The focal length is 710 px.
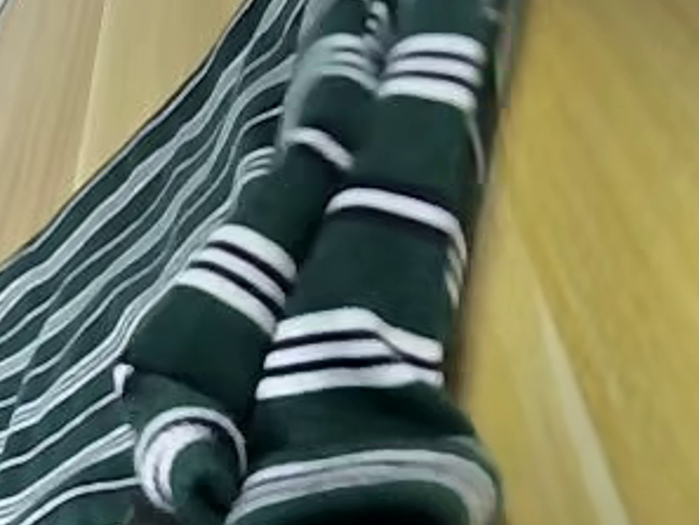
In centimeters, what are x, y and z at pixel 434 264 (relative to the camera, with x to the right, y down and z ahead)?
(1.2, 0.1, 10.9)

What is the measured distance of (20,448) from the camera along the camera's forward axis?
0.622 ft

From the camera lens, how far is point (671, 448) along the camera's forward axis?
3.76 inches

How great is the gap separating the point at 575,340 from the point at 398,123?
0.142ft

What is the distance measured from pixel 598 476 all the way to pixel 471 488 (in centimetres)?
3.2

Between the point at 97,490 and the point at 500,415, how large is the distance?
0.08 metres

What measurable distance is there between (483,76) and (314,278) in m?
0.05

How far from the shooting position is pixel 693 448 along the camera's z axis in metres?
0.09

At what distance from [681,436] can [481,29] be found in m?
0.08

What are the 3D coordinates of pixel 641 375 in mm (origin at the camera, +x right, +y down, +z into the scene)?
(39, 16, 104)

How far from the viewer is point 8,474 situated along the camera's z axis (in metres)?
0.18

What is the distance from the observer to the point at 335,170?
11.8 centimetres

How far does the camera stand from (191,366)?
0.09 m

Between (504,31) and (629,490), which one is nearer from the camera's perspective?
(629,490)

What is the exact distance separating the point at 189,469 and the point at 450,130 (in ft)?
0.25

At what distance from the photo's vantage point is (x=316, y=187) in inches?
4.54

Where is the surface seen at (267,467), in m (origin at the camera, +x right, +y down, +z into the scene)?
(-0.008, 0.021, 0.072)

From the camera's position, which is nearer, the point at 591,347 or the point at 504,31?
the point at 591,347

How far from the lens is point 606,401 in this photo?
10.4 centimetres

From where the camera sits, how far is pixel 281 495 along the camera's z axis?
0.07 meters
